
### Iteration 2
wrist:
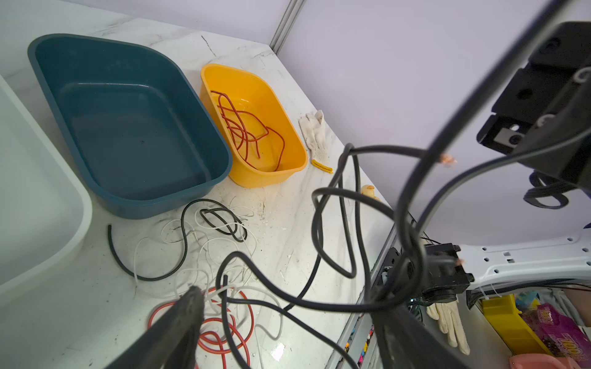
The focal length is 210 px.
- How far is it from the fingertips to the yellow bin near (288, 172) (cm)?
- Approximately 27.8 centimetres.

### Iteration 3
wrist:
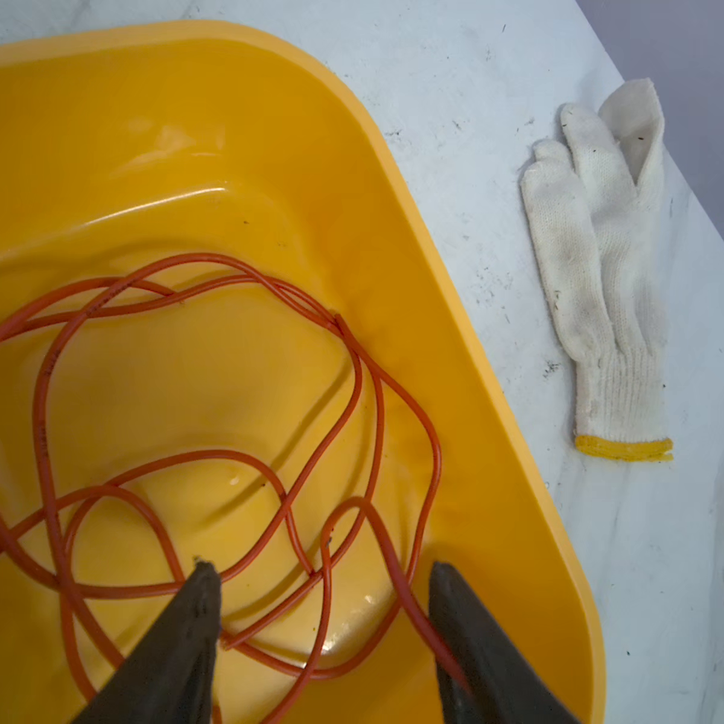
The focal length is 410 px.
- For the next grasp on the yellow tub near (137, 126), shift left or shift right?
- Looks like left.
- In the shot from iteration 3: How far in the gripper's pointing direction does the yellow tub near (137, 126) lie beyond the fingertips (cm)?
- Around 9.0 centimetres forward.
